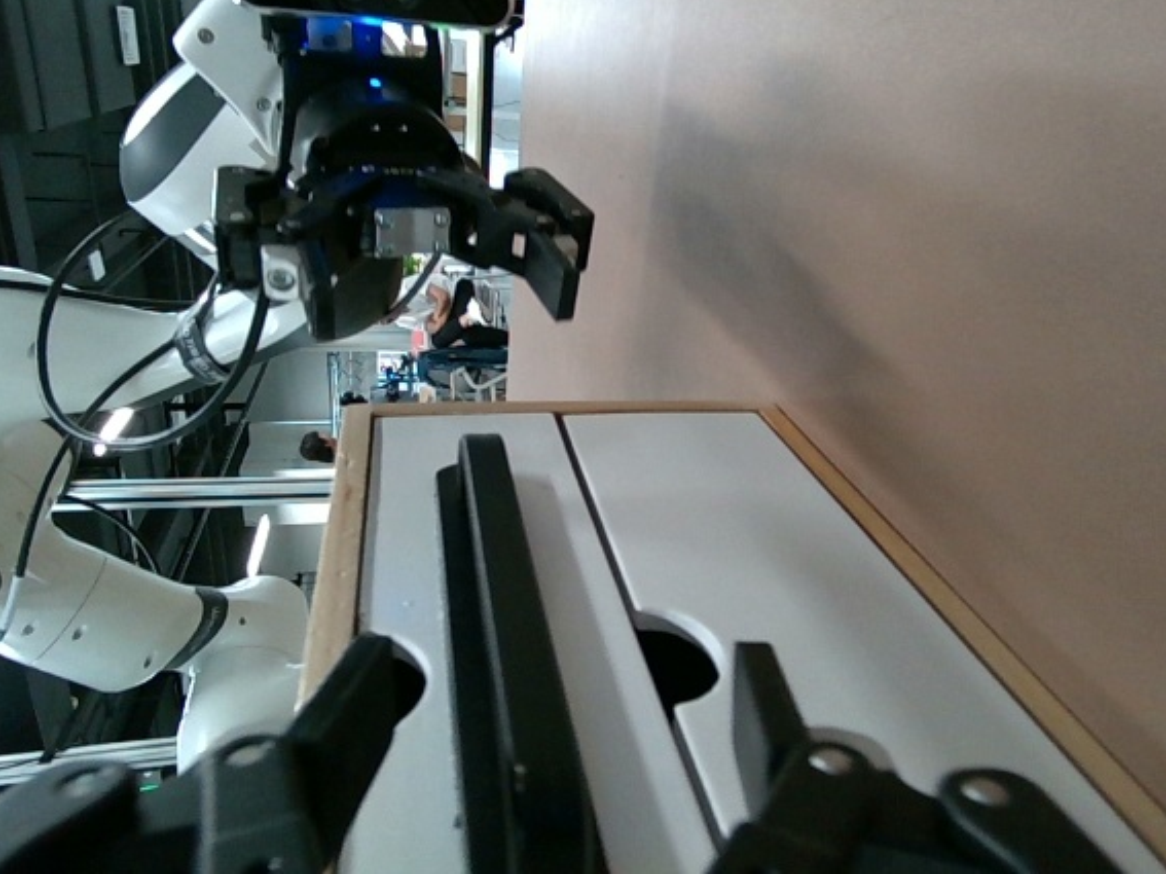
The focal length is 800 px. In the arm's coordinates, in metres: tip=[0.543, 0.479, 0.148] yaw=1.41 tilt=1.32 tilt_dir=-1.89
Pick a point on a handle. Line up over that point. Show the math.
Handle: pixel (502, 669)
Where the gripper would land: (1129, 615)
Error right in the picture: about -0.010 m
Error up in the picture: about -0.001 m
Picture right, in the arm's axes = (cos(yaw), sin(yaw)) = (cos(1.41), sin(1.41)) = (0.160, 0.987)
Picture up, in the arm's axes = (-sin(yaw), cos(yaw)) = (-0.987, 0.160)
Move = error right * picture right + error up * picture up = -0.010 * (0.160, 0.987) + (-0.001) * (-0.987, 0.160) = (-0.001, -0.010) m
Target = tip + move = (0.543, 0.479) + (-0.001, -0.010) = (0.542, 0.469) m
Length of the move = sqrt((-0.001)^2 + (-0.010)^2) = 0.010 m
Lined up to begin with (within 0.02 m)? 0.010 < 0.02, so yes
